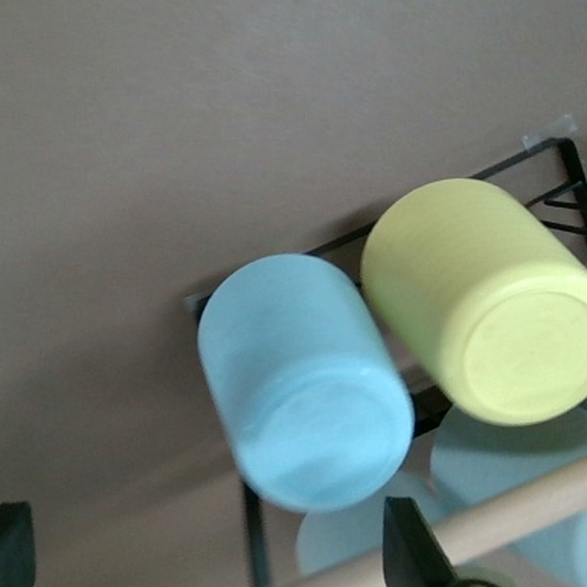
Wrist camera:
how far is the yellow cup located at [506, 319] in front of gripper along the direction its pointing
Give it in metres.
About 0.020 m, forward only.
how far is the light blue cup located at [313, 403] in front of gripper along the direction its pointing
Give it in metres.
About 0.024 m, forward only.
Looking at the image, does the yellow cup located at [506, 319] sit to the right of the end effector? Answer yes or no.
yes
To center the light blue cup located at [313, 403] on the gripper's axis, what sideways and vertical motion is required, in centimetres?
Move 3.1 cm right and 2.4 cm up.
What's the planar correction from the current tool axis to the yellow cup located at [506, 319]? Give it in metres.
Move the gripper 0.089 m right and 0.051 m up.
